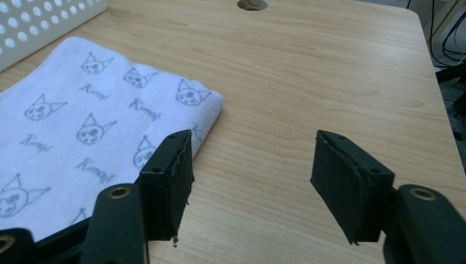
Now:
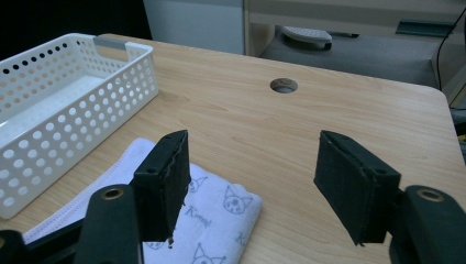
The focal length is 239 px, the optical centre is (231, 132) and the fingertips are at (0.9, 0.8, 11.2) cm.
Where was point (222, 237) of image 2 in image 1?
[173, 127]
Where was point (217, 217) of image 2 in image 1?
[167, 109]
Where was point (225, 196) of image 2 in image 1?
[178, 89]
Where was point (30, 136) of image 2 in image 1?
out of view
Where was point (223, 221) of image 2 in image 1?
[175, 113]
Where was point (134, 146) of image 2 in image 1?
[66, 44]
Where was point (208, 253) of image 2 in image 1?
[154, 144]
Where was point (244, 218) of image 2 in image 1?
[200, 110]
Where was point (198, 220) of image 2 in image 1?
[144, 113]
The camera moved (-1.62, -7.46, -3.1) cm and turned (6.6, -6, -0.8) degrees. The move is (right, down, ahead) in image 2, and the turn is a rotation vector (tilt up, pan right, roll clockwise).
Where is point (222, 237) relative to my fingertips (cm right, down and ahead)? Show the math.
Match in image 1: (173, 127)
Lens distortion: small
Corrected for the turn = (173, 127) rotated by (-6.6, 6, 0.8) degrees = (199, 154)
Shift in y = 154 − 237 = -83 px
Pixels from centre = 154 − 132 = 22 px
Depth = (focal length × move down − pixels from centre × move ahead) / shift = (239 × (-7.46) − 22 × (-3.1)) / (-83) = (-1782.94 − (-68.2)) / (-83) = -1714.74 / (-83) = 20.7 cm
Right of the camera = (x − centre x) × depth / focal length = (222 − 231) × 20.7 / 239 = -0.8 cm
Down from the camera = (y − centre y) × depth / focal length = (237 − 132) × 20.7 / 239 = 9.1 cm
From the fingertips = (right, down, depth) − fingertips = (-0.8, 9.1, 20.7) − (0.9, 0.8, 11.2) = (-1.7, 8.3, 9.5) cm
Between the fingers? no
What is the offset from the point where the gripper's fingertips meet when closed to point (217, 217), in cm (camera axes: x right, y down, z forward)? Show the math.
Match in image 1: (167, 109)
Lens distortion: small
Corrected for the turn = (167, 109) rotated by (-6.6, 6, 0.8) degrees = (194, 136)
Shift in y = 136 − 217 = -81 px
Pixels from centre = 136 − 132 = 4 px
Depth = (focal length × move down − pixels from centre × move ahead) / shift = (239 × (-7.46) − 4 × (-3.1)) / (-81) = (-1782.94 − (-12.4)) / (-81) = -1770.54 / (-81) = 21.9 cm
Right of the camera = (x − centre x) × depth / focal length = (217 − 231) × 21.9 / 239 = -1.3 cm
Down from the camera = (y − centre y) × depth / focal length = (217 − 132) × 21.9 / 239 = 7.8 cm
From the fingertips = (right, down, depth) − fingertips = (-1.3, 7.8, 21.9) − (0.9, 0.8, 11.2) = (-2.2, 7.0, 10.7) cm
Between the fingers? no
